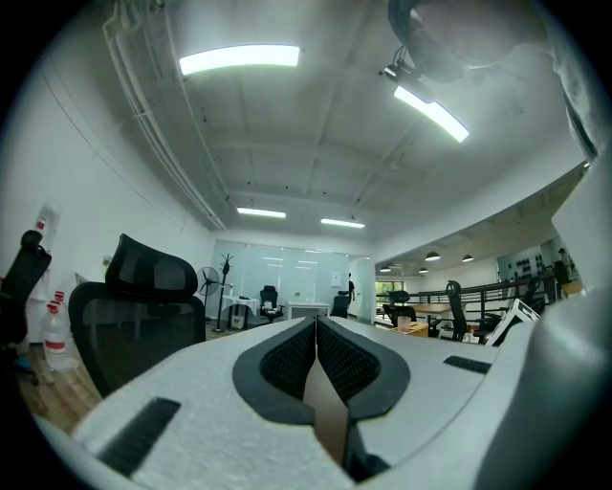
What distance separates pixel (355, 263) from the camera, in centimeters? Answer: 512.5cm
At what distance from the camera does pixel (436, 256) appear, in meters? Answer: 3.736m
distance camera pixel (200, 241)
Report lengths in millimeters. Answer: 3447mm
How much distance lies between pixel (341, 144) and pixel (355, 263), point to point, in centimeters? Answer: 387.0cm
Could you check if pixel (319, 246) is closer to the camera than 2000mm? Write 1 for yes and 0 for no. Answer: 0
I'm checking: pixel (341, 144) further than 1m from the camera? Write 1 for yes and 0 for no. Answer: 1
